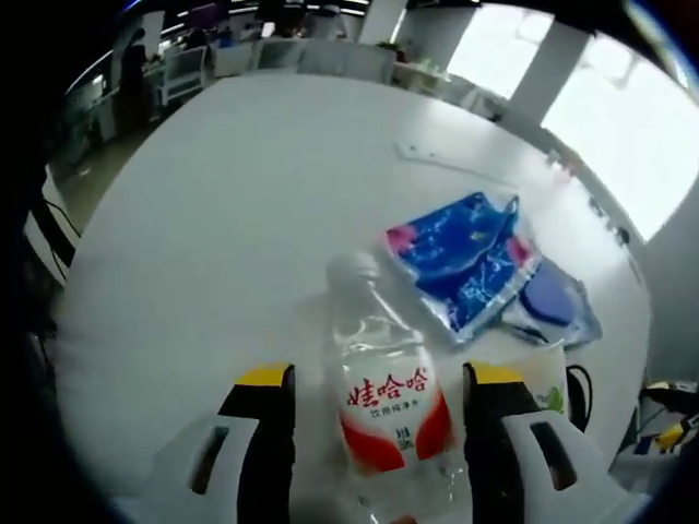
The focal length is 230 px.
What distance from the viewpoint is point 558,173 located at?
812mm

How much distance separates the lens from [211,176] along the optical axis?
0.20 m

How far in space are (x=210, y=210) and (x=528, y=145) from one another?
1.33 metres

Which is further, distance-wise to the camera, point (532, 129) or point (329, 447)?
point (532, 129)

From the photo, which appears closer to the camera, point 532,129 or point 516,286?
point 516,286

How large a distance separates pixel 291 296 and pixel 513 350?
0.642 feet

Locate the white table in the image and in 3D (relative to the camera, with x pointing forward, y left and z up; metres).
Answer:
[218, 217], at (0.172, 0.137, 0.045)

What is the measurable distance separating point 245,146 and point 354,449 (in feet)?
1.07

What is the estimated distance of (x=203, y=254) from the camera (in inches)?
5.88

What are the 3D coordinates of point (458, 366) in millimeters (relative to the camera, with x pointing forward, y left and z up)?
(155, -65, -74)

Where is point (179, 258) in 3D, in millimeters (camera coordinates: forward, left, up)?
(141, 156, 8)

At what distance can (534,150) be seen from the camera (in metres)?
0.89

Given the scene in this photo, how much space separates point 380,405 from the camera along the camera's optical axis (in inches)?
3.13

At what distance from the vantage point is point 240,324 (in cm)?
13.2

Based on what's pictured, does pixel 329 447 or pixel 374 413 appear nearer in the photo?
pixel 374 413

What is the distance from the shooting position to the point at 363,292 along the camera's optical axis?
0.12 m

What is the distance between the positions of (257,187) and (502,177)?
44.9cm

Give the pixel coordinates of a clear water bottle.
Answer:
[382, 393]

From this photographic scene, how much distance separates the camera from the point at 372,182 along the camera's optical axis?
252 millimetres

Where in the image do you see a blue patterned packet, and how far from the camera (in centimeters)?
[459, 257], 16.6 centimeters
